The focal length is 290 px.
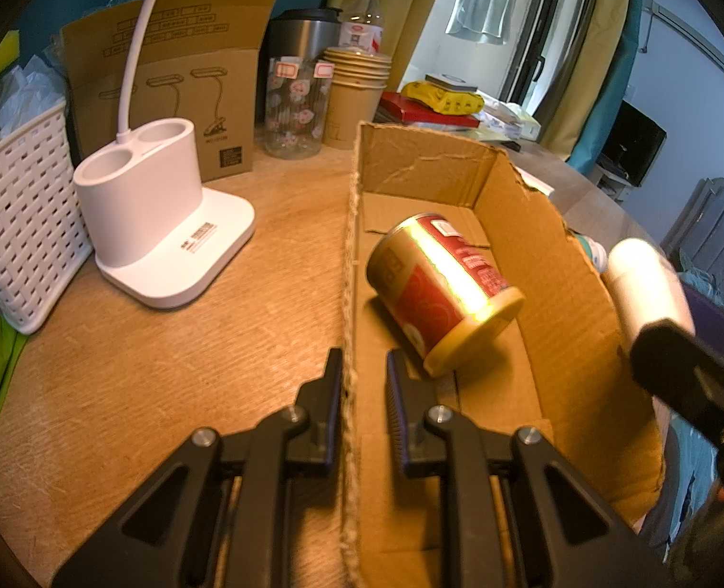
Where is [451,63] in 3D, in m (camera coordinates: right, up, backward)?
(0.716, 1.829, -1.714)

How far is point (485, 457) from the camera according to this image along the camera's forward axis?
0.063 meters

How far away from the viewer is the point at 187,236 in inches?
6.30

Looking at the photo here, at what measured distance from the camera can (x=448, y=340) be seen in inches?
4.24

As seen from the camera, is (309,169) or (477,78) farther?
(477,78)

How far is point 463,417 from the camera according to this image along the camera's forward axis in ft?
0.255

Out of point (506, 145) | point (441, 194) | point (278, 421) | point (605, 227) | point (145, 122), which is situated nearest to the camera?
point (278, 421)

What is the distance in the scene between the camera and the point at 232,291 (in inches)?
6.17

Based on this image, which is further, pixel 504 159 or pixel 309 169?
pixel 309 169

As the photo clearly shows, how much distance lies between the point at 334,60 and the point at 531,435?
32.3 cm

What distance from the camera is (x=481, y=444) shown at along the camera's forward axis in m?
0.067

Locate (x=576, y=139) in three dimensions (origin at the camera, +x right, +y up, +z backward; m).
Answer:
(0.838, 0.596, -0.792)

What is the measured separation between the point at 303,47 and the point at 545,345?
36.0cm

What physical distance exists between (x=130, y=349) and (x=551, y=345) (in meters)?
0.231

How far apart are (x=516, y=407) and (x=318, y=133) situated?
0.288 m

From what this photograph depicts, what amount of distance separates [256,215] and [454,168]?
0.165 metres

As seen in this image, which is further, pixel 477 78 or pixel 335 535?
pixel 477 78

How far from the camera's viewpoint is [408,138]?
0.671 feet

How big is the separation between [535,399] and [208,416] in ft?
0.564

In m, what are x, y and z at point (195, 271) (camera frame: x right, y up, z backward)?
(-0.093, 0.012, -0.145)

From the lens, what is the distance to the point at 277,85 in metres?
0.209

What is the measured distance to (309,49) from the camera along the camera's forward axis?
0.238m

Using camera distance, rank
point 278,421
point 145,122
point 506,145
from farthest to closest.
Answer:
point 506,145 → point 145,122 → point 278,421
